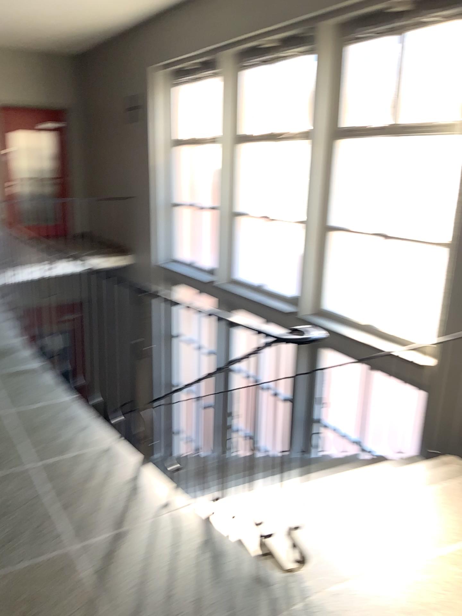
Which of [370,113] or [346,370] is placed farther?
[346,370]

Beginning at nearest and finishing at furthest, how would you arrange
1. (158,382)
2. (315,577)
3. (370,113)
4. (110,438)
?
(315,577) → (158,382) → (110,438) → (370,113)

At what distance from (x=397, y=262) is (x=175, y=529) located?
10.1 ft

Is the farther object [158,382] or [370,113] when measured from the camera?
[370,113]

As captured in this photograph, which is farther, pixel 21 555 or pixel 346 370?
pixel 346 370

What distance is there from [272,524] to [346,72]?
401 centimetres

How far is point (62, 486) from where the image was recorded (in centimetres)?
240

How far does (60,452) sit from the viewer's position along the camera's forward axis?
2672 mm

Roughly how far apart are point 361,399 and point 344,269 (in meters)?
1.22

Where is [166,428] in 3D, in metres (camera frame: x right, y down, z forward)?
(-0.31, 0.58, 2.44)

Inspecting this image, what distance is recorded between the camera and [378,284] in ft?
14.9

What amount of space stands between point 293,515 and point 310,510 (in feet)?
0.27

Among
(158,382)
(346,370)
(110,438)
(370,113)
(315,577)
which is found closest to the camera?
(315,577)

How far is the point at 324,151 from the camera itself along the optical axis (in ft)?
15.5

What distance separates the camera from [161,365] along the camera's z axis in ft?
7.76

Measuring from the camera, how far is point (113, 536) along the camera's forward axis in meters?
2.09

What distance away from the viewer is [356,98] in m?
4.64

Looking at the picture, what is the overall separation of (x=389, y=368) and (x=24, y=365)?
298 cm

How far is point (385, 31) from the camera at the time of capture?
4.20 m

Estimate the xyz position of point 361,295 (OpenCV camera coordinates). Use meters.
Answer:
(1.17, -0.09, 4.68)

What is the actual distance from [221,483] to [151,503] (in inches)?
25.4

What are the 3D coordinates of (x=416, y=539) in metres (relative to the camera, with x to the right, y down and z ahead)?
(0.76, 0.95, 2.11)

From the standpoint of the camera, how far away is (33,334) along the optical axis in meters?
3.73
